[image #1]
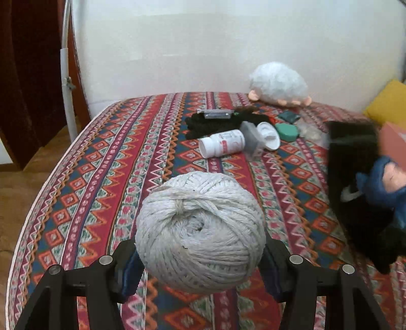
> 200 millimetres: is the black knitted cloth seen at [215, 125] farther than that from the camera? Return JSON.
{"estimate": true}
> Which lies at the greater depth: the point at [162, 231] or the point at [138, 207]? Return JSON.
{"estimate": "point at [138, 207]"}
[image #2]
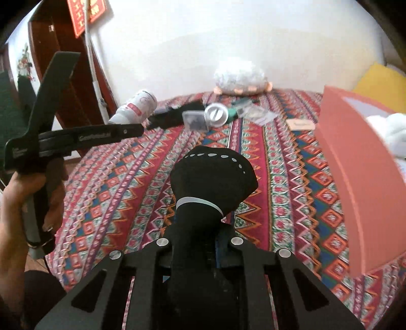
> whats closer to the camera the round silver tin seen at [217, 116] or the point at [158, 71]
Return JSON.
{"estimate": "round silver tin seen at [217, 116]"}
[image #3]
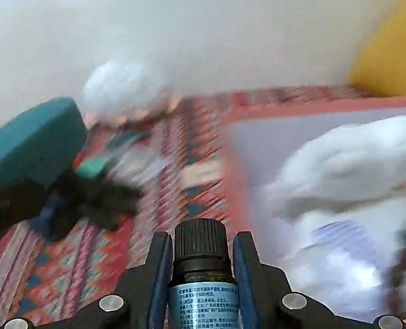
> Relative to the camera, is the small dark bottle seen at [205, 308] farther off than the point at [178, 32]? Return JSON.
{"estimate": false}
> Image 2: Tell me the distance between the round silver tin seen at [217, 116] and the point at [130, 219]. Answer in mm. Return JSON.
{"estimate_mm": 273}
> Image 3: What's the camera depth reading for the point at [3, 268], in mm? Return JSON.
{"estimate_mm": 371}
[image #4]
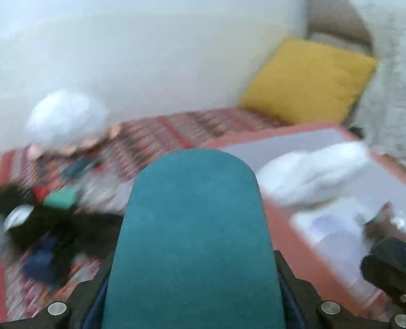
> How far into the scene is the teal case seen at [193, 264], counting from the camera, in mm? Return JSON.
{"estimate_mm": 71}
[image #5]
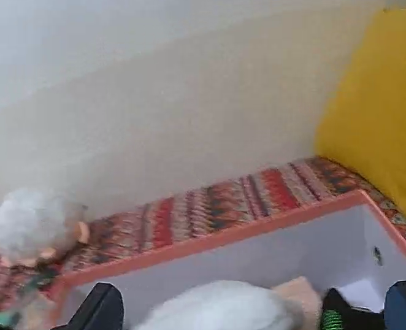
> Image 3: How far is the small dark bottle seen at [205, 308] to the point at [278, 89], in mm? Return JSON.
{"estimate_mm": 739}
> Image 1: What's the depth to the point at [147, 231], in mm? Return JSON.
{"estimate_mm": 67}
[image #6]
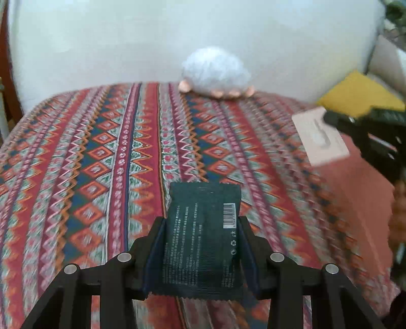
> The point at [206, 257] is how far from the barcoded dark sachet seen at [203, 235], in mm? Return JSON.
{"estimate_mm": 15}
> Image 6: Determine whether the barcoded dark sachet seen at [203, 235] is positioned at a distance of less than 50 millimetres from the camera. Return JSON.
{"estimate": false}
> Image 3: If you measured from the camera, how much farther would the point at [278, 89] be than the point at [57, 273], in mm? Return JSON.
{"estimate_mm": 408}
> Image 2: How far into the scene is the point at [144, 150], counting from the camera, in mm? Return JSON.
{"estimate_mm": 362}
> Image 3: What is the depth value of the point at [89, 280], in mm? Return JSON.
{"estimate_mm": 350}
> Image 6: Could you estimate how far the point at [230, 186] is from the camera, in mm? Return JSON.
{"estimate_mm": 114}
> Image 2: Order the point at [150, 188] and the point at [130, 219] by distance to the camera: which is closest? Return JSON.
{"estimate": "point at [130, 219]"}
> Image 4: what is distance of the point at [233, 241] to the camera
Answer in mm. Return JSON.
{"estimate_mm": 79}
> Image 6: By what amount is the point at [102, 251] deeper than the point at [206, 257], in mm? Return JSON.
{"estimate_mm": 51}
